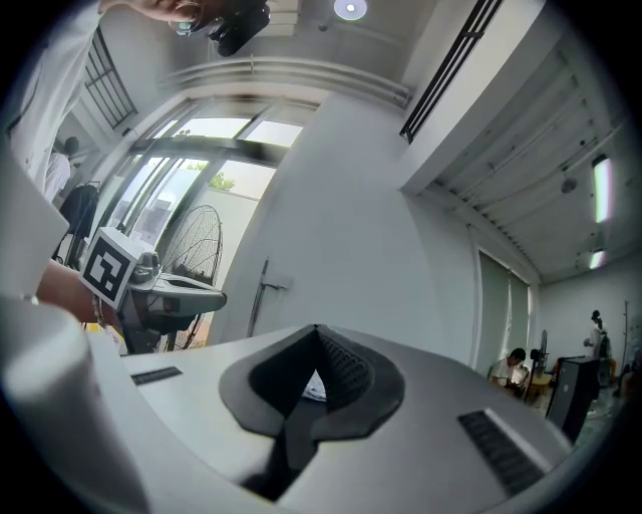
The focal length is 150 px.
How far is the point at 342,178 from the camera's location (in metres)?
1.280

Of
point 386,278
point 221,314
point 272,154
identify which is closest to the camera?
point 221,314

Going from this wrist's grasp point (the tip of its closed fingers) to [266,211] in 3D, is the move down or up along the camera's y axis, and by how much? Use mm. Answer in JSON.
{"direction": "up", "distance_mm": 363}

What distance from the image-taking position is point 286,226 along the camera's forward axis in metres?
1.052

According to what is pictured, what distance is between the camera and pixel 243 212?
138.2 cm

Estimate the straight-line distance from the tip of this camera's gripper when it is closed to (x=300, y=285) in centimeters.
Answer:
86.0

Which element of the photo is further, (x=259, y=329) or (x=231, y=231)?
(x=231, y=231)

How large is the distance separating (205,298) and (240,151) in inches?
82.20

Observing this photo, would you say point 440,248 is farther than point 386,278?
Yes

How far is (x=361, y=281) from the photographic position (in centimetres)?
101.7

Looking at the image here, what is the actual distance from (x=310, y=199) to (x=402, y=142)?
1.842 metres

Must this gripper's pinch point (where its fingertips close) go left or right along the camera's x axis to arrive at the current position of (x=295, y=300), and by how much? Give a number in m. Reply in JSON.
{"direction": "left", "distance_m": 0.146}

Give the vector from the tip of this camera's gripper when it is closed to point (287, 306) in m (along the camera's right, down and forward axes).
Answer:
(-0.194, 0.276, 0.787)

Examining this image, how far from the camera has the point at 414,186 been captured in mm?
1283

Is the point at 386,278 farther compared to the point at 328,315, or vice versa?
the point at 386,278

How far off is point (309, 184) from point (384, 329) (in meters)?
1.256

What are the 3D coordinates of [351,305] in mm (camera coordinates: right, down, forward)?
(207, 345, 956)

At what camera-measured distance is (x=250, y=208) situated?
141.0 cm

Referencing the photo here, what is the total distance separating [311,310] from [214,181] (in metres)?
1.780

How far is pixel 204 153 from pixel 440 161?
264.6 cm

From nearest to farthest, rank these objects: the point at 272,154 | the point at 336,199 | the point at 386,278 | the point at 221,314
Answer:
the point at 221,314
the point at 386,278
the point at 336,199
the point at 272,154

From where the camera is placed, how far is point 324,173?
126.5cm

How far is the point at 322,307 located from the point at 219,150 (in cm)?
223.6

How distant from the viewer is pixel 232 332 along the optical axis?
782mm

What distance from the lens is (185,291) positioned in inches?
6.02

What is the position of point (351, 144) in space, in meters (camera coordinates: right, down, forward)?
(0.357, -1.237, 1.483)

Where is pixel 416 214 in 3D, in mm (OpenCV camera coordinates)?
(945, -381, 1313)
